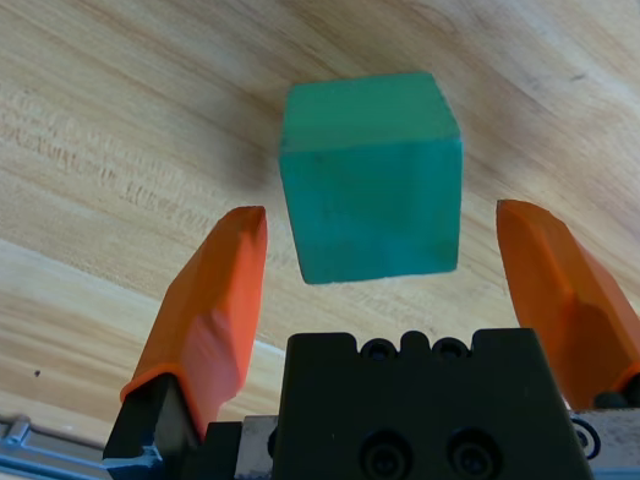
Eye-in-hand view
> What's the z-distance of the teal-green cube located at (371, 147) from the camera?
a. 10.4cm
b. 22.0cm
a
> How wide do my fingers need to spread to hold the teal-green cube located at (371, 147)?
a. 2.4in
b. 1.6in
b
